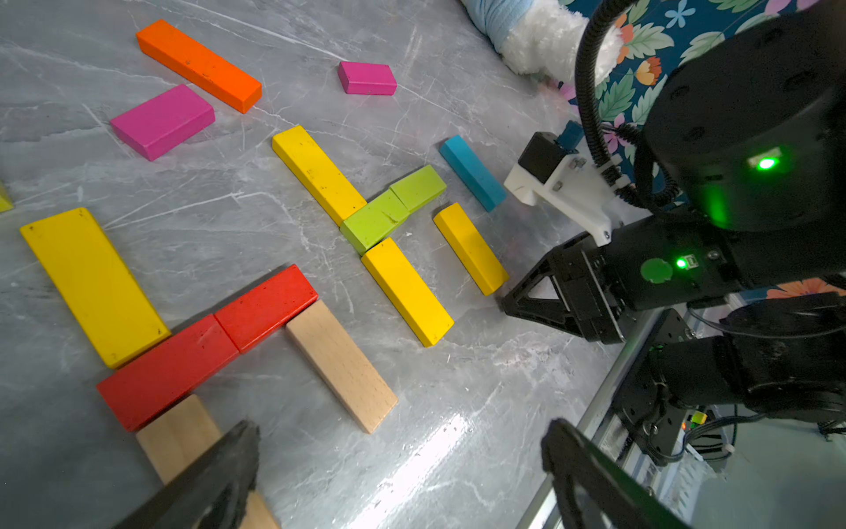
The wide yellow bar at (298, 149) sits 255 mm from the camera.
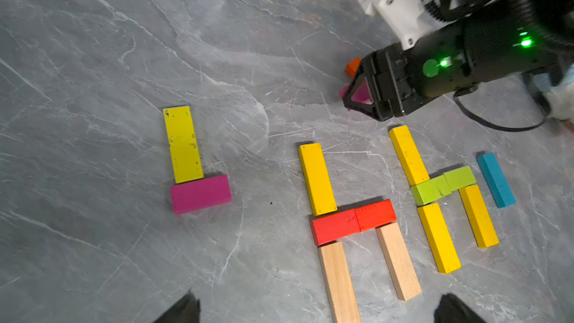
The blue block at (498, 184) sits 423 mm from the camera.
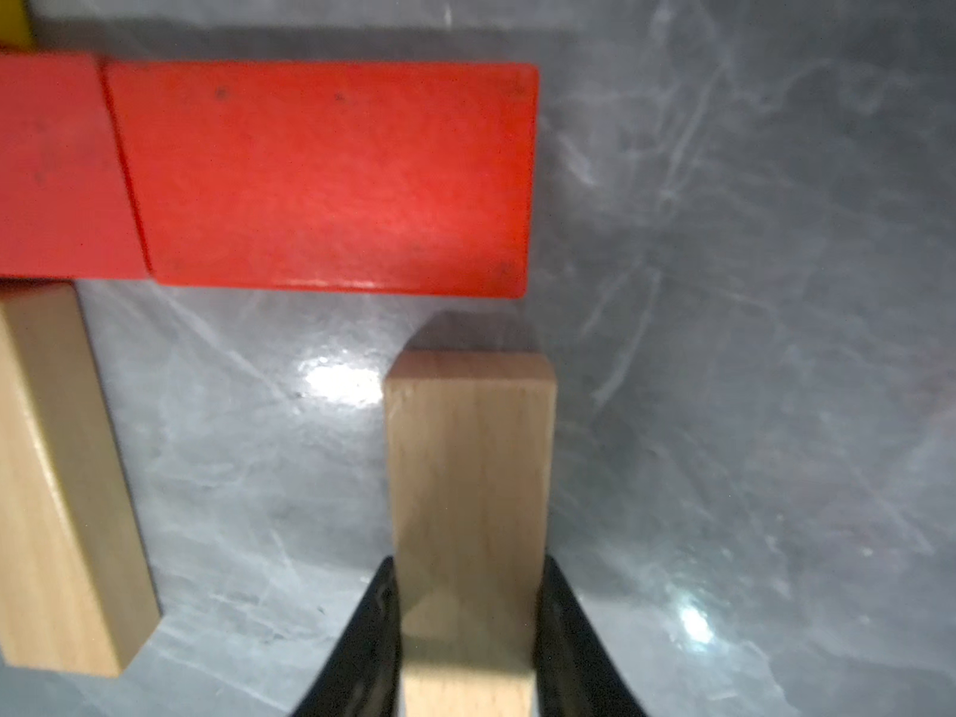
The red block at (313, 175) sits 58 mm from the camera.
